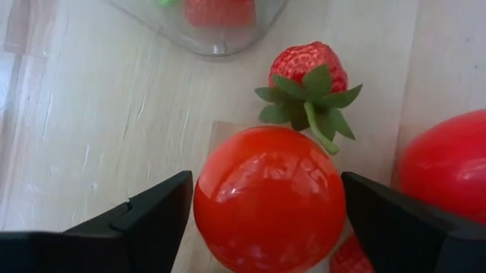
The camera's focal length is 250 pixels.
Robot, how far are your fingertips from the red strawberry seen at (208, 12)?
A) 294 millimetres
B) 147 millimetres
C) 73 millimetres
C)
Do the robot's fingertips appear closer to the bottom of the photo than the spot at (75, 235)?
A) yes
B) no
B)
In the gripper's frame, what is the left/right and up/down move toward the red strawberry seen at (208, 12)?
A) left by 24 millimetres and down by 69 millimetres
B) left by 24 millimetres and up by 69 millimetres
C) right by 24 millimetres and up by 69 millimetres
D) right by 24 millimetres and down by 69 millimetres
B)
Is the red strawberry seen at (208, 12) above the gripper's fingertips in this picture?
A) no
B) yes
B)
